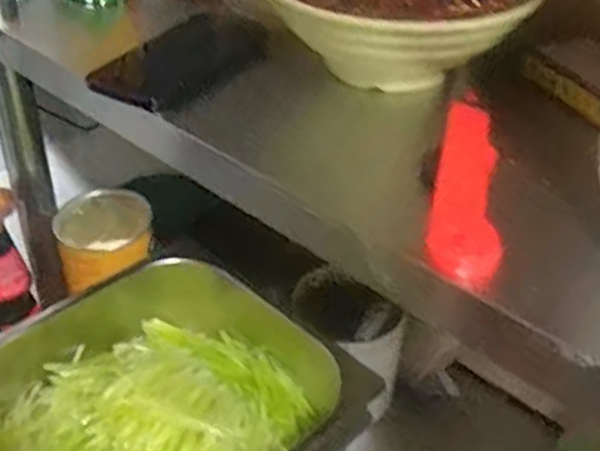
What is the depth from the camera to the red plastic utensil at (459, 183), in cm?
45.6
